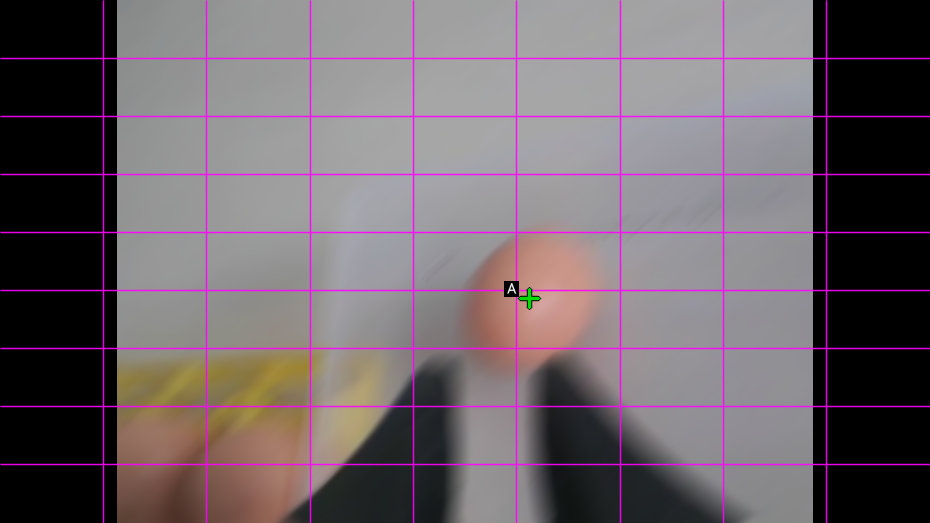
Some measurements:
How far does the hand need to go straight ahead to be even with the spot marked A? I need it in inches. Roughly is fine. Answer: 4 in
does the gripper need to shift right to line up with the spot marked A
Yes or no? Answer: yes
